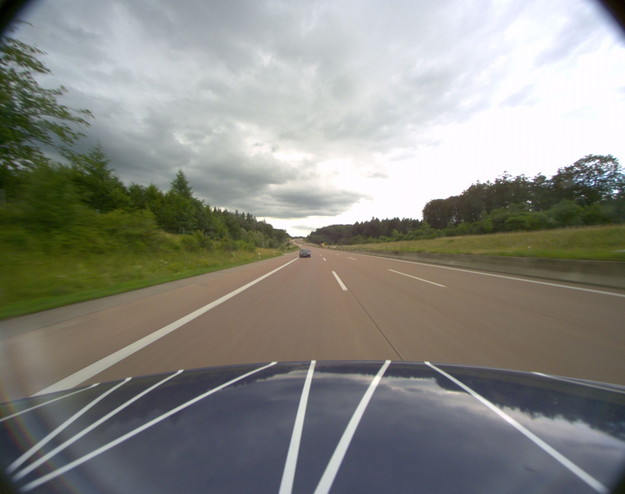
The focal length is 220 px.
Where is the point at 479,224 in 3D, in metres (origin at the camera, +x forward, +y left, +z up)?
(74.33, -56.50, 7.45)

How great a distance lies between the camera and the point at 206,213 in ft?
124

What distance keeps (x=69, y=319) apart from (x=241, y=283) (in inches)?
228

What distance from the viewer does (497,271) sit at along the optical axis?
1106 centimetres

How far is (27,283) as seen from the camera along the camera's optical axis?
27.3 feet

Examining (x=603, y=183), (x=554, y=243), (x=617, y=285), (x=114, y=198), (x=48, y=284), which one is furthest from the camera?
(x=603, y=183)

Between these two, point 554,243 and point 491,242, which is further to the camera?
point 491,242

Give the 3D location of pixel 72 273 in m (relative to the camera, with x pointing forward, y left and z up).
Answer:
(10.56, 11.39, -1.28)

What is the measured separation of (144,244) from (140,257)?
136 cm

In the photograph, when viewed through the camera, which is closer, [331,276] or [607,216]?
[331,276]

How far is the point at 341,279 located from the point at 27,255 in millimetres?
14140

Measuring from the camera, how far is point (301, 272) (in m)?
14.6

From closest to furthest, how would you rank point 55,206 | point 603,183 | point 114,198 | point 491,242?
point 55,206 < point 114,198 < point 491,242 < point 603,183

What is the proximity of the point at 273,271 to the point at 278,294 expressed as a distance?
25.2 feet

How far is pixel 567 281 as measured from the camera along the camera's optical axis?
7927mm

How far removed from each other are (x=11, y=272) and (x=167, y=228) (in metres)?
26.9

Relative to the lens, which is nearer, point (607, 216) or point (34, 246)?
point (34, 246)

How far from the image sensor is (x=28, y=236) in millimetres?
10845

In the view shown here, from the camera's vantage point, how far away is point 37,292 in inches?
321

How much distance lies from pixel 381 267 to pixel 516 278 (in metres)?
7.70

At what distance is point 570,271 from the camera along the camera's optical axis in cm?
795

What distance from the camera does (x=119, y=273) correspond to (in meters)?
12.0

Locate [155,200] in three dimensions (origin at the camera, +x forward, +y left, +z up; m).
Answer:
(35.28, 24.82, 7.35)
